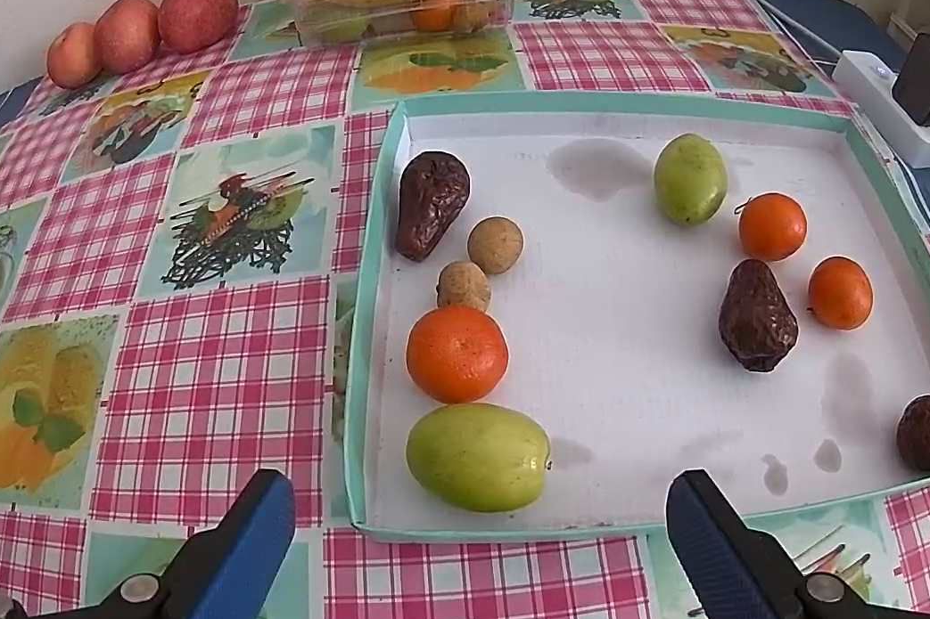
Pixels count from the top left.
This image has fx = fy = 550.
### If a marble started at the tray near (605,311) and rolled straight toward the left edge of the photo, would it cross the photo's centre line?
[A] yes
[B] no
A

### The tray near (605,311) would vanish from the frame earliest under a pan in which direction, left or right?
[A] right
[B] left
B

